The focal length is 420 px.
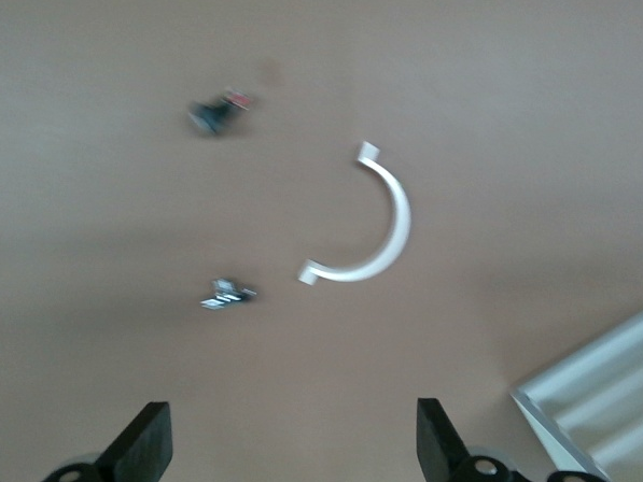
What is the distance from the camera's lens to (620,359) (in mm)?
586

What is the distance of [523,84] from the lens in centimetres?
52.4

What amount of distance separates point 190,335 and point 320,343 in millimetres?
179

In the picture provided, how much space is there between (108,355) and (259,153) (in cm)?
34.3

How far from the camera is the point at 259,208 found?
21.06 inches

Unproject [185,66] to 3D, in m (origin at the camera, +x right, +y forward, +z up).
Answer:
(-0.160, 0.495, 0.206)

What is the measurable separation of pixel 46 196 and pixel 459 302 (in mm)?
555

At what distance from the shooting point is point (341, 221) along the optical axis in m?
0.545

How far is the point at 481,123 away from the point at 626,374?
1.362 feet

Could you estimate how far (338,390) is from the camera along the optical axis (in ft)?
1.957

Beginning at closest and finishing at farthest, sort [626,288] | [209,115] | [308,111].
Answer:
[209,115]
[308,111]
[626,288]

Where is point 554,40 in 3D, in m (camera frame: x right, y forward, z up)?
(0.286, 0.515, 0.247)

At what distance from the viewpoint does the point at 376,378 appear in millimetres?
596

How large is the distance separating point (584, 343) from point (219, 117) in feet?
1.956

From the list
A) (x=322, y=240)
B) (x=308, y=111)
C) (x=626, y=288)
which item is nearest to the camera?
(x=308, y=111)

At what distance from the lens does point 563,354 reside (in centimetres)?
60.8

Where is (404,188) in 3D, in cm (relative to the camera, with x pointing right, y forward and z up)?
(10.7, 54.2, 6.7)

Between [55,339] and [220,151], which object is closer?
[220,151]

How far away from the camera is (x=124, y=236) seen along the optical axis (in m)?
0.531

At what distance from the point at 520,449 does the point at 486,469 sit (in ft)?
2.165

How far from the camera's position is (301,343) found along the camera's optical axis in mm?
578

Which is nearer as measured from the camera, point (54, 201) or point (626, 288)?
point (54, 201)

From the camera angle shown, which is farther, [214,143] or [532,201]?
[532,201]
